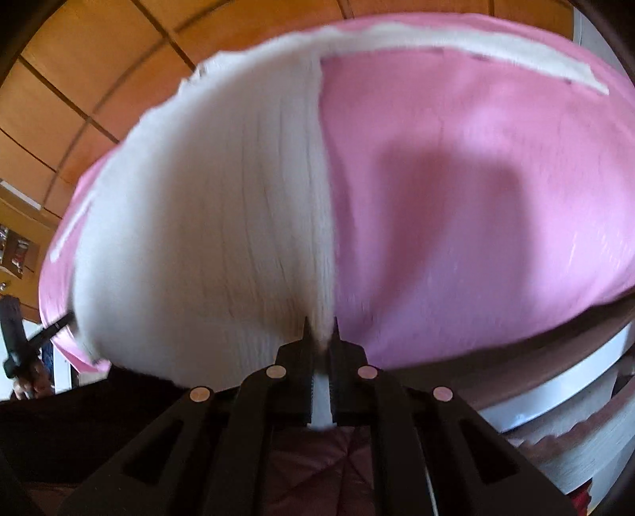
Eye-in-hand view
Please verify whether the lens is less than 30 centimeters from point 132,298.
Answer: yep
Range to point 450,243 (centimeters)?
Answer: About 12.1 centimeters from the camera.
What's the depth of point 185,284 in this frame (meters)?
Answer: Depth: 0.175 meters.
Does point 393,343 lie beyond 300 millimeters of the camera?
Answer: nope
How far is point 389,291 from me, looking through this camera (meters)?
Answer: The camera is 0.127 meters from point 389,291.
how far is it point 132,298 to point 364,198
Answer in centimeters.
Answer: It's about 23.5 centimeters.
